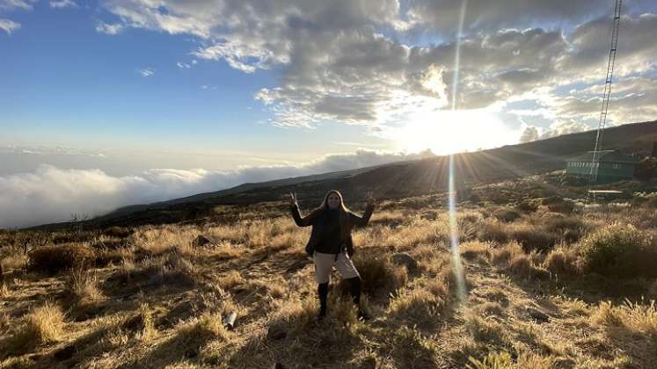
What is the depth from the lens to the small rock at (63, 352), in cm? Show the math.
Opposite edges: (54, 358), (76, 347)
Actual span parallel to the image plane ≈ 34.8 cm
Span in the image = √((76 − 54)² + (358 − 347)²) = 25 px
Focal length ≈ 340 px
Depth = focal length × actual span / span in the image = 340 × 34.8 / 25 = 473.3 cm
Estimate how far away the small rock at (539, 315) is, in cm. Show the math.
Opposite edges: (526, 309), (549, 320)
Actual span parallel to the image plane ≈ 40.6 cm
Span in the image = √((549 − 526)² + (320 − 309)²) = 25 px
Depth = focal length × actual span / span in the image = 340 × 40.6 / 25 = 552.2 cm
